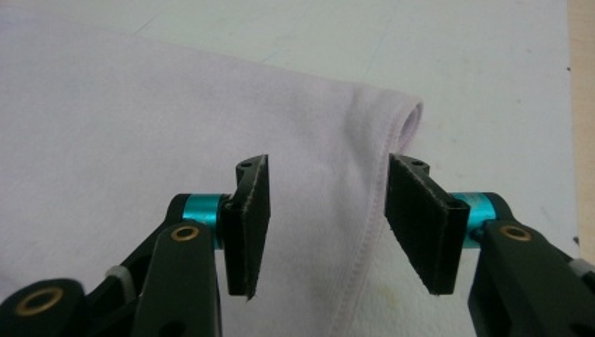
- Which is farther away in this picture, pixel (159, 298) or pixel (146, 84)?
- Pixel (146, 84).
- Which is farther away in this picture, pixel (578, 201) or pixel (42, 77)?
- Pixel (42, 77).
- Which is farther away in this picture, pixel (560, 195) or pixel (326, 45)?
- Pixel (326, 45).
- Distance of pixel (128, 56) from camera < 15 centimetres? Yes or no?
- No.
